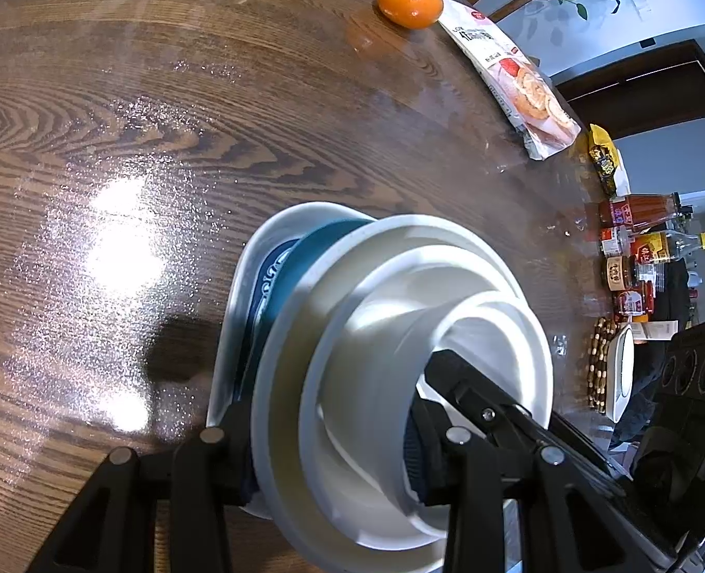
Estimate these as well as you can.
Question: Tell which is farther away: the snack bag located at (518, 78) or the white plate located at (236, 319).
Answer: The snack bag.

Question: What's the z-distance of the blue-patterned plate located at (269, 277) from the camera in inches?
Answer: Roughly 4.6 inches from the viewpoint.

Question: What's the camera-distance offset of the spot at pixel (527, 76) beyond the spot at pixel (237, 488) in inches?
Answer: It's 7.3 inches deeper.

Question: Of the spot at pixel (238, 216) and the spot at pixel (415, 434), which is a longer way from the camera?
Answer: The spot at pixel (238, 216) is the farther one.

